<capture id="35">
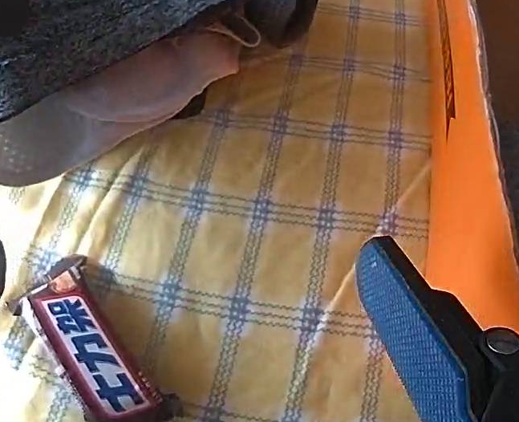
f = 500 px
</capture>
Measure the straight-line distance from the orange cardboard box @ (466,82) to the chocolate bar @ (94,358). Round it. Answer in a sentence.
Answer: The Euclidean distance from the orange cardboard box @ (466,82) to the chocolate bar @ (94,358) measures 17 cm.
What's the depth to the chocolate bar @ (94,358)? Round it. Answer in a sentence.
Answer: In this image, the depth of the chocolate bar @ (94,358) is roughly 17 cm.
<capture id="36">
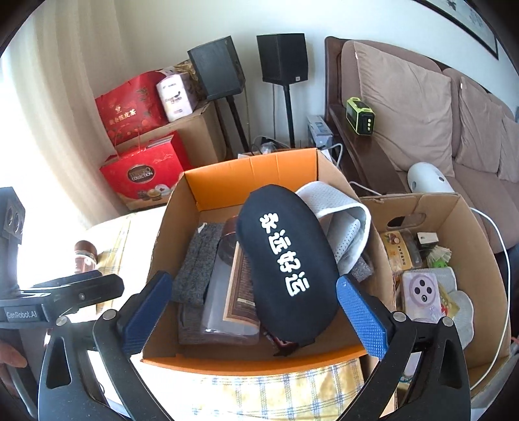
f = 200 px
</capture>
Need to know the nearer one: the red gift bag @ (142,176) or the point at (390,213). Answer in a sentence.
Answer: Of the two, the red gift bag @ (142,176) and the point at (390,213), the one nearest the camera is the point at (390,213).
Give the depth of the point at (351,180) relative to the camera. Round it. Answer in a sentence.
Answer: The distance between the lens and the point at (351,180) is 51 cm.
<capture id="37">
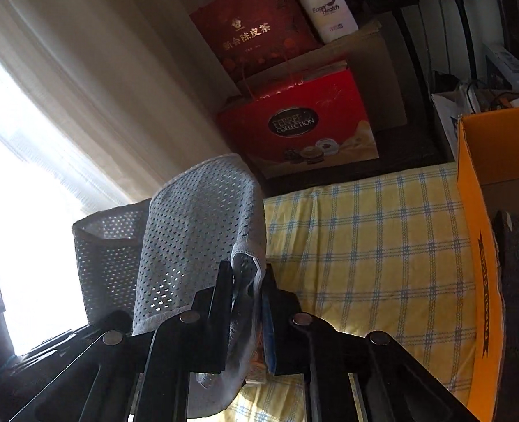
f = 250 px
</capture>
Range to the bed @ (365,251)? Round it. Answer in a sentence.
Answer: The bed @ (365,251) lies at roughly 26 cm from the camera.
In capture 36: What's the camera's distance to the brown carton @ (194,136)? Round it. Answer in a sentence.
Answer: The image puts the brown carton @ (194,136) at a depth of 62 cm.
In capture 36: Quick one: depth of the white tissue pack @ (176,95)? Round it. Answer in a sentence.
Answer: The depth of the white tissue pack @ (176,95) is 55 cm.
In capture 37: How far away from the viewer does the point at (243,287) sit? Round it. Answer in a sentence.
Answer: Relative to the camera, the point at (243,287) sits at a depth of 12 cm.
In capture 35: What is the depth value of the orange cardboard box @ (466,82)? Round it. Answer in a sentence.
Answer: The z-distance from the camera to the orange cardboard box @ (466,82) is 16 cm.
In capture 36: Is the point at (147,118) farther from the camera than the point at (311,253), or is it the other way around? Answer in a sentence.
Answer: Out of the point at (147,118) and the point at (311,253), the one further from the camera is the point at (147,118).
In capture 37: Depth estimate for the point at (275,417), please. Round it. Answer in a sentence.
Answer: The camera sees the point at (275,417) at a depth of 19 cm.
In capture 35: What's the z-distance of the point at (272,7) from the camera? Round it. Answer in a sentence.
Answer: Measured from the camera, the point at (272,7) is 24 cm away.
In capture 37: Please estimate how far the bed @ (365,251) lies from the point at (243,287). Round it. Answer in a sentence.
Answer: In the real scene, the bed @ (365,251) and the point at (243,287) are separated by 19 cm, point to point.
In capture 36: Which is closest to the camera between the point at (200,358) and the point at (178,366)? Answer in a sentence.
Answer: Depth-wise, of the point at (200,358) and the point at (178,366), the nearer is the point at (178,366).
